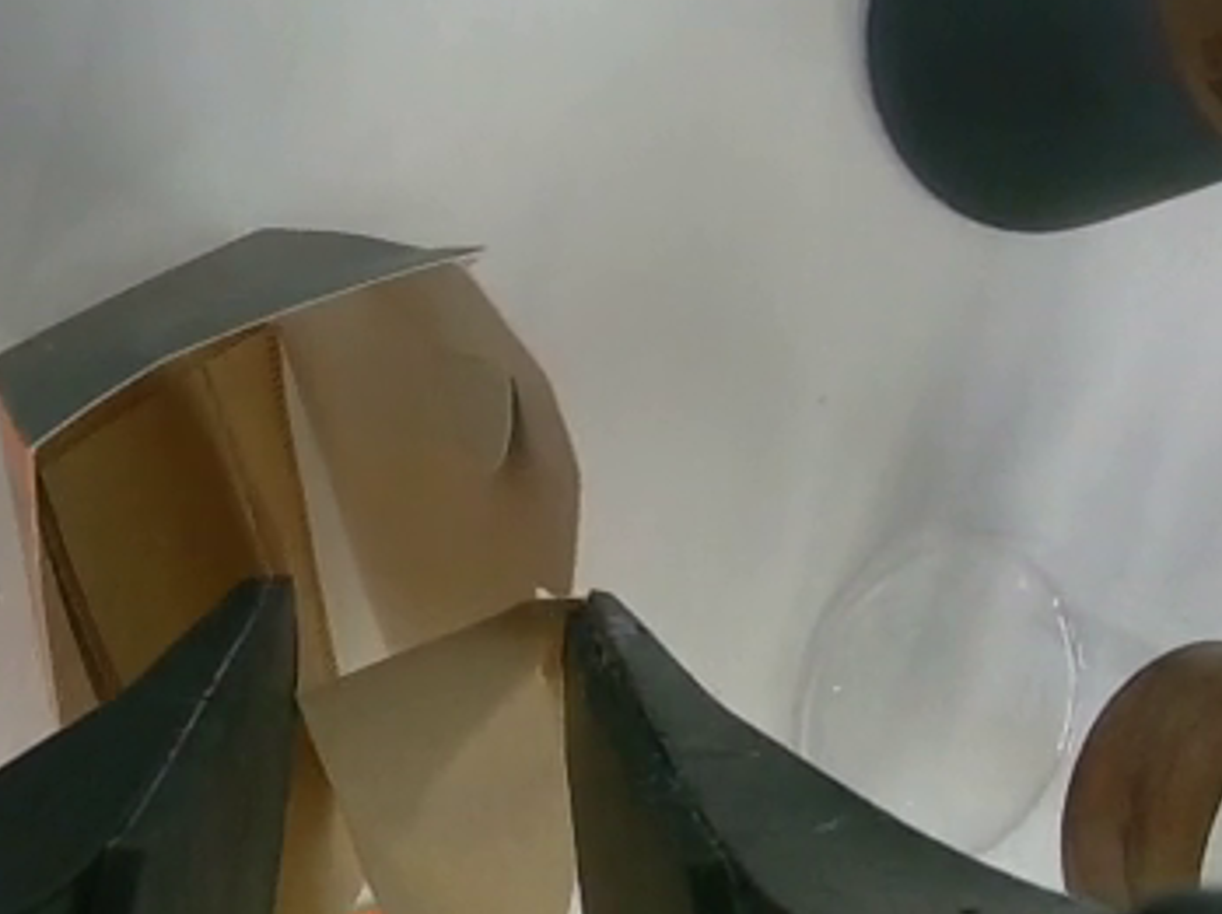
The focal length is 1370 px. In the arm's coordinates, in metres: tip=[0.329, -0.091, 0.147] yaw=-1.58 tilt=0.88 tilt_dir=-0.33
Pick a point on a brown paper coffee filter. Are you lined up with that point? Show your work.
Brown paper coffee filter: pixel (439, 744)
Going straight down, the gripper lands at: (421, 625)
Offset right in the image ≈ 0.001 m
Offset up in the image ≈ -0.013 m
Image right, in the arm's axes = (cos(yaw), sin(yaw)) = (cos(-1.58), sin(-1.58)) = (-0.009, -1.000)
Image up, in the arm's axes = (-sin(yaw), cos(yaw)) = (1.000, -0.009)
Move = offset right * image right + offset up * image up = 0.001 * (-0.009, -1.000) + (-0.013) * (1.000, -0.009) = (-0.013, -0.001) m
Target = tip + move = (0.329, -0.091) + (-0.013, -0.001) = (0.316, -0.092) m
Length of the move = sqrt((-0.013)^2 + (-0.001)^2) = 0.013 m
Lined up (within 0.02 m)? 0.013 < 0.02, so yes
